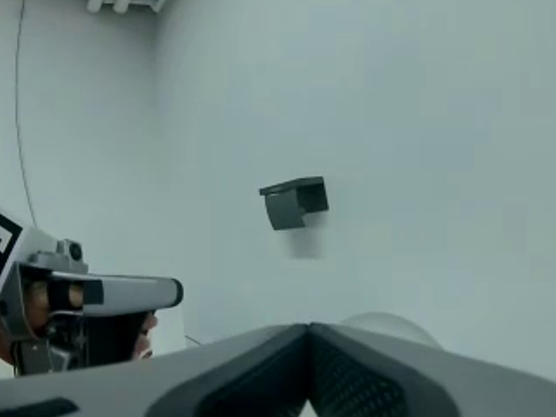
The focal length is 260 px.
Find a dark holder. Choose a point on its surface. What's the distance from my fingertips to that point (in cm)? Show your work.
Where the fingertips would meet: at (292, 319), depth ~ 10.7 cm
Dark holder: at (291, 199), depth ~ 69.1 cm
Ahead = object depth - fingertip depth = 69.1 - 10.7 = 58.4 cm
Right of the fingertips ~ -3.7 cm
Down from the fingertips ~ -4.4 cm
Total distance = sqrt(ahead**2 + right**2 + down**2) = sqrt(58.4**2 + (-3.7)**2 + (-4.4)**2) = 58.7 cm
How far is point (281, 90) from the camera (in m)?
0.816
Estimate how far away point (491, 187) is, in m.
0.477
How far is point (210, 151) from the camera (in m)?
1.093
